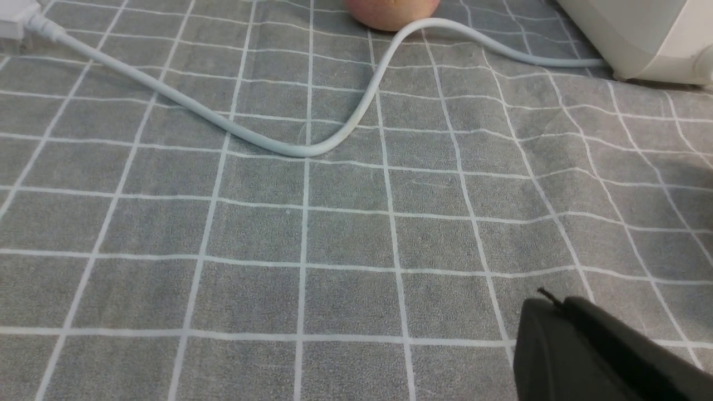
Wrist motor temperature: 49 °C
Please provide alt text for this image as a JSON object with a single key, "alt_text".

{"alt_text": "A white cable curving across a grey cloth with a white grid pattern, with part of a white object at the upper right and a dark object at the lower right."}

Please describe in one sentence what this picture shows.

The picture shows a grey cloth with white grid lines, across which a white cable curves towards a rounded white object at the upper right, with part of a reddish rounded object at the top edge and a dark object at the lower right.

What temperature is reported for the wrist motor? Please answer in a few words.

49 °C

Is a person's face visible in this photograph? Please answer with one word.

No

How far away from the viewer does the spot at x=411, y=86 sit?

The depth is 37.3 cm.

